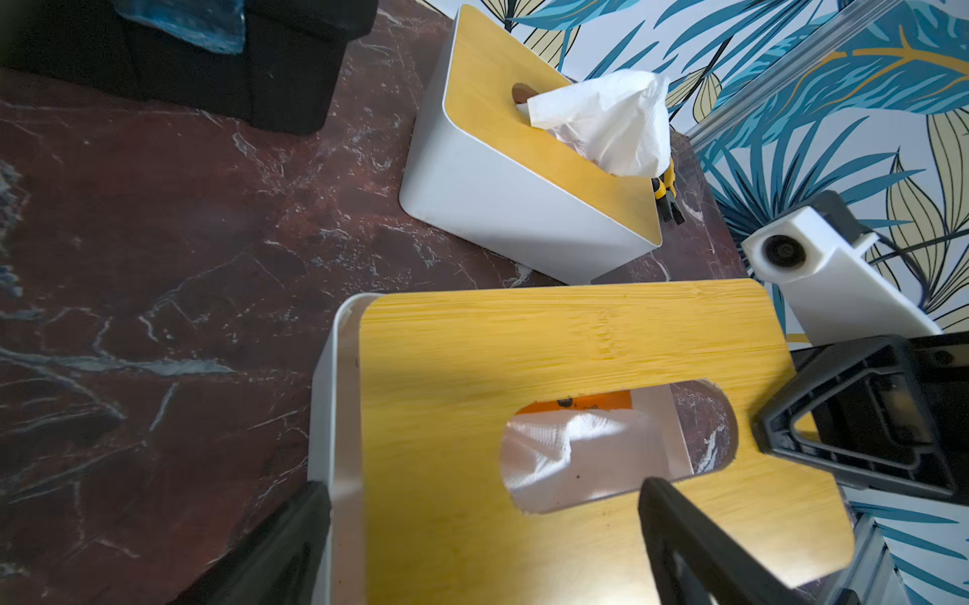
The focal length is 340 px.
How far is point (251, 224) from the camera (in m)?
0.213
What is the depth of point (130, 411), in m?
0.158
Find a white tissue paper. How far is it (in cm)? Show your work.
Pixel: (607, 116)
Endpoints: (530, 123), (668, 123)
Size in pixels = 668 − 530 = 138 px
Actual size ≈ 9.5 cm
Distance from the camera = focal length × actual size ÷ size in pixels = 340 × 9.5 ÷ 138 = 23.4 cm
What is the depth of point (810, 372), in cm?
16.5
